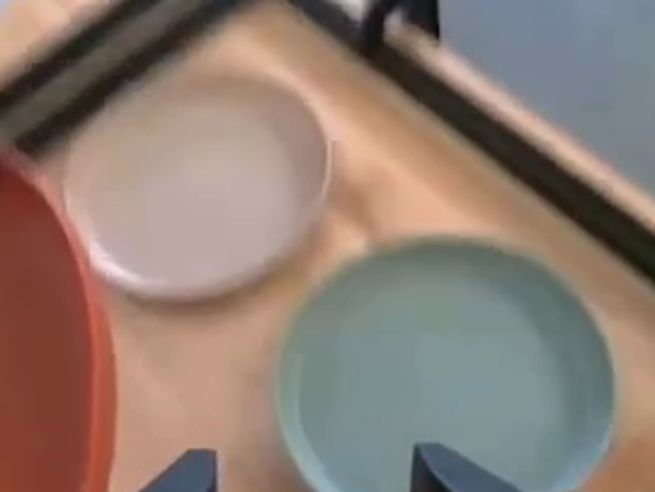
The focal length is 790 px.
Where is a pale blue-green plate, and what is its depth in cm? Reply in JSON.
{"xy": [445, 352], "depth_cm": 46.3}
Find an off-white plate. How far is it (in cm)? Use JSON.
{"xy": [202, 163], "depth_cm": 56.1}
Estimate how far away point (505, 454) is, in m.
0.430
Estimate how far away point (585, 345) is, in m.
0.435
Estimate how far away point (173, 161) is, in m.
0.567
